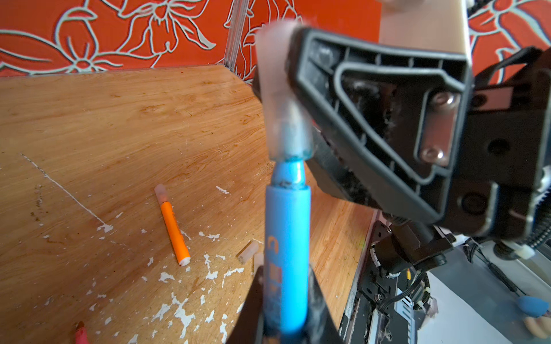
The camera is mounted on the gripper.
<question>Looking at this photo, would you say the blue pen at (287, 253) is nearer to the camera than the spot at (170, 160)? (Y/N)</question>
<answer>Y</answer>
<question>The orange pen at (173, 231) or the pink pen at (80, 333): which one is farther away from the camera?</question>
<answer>the orange pen</answer>
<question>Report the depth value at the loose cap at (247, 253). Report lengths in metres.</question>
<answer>about 0.316 metres</answer>
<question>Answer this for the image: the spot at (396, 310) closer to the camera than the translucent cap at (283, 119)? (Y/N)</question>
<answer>N</answer>
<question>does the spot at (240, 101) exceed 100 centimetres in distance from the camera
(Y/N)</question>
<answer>N</answer>
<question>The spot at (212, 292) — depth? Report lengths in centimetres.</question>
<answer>about 27.0 centimetres</answer>
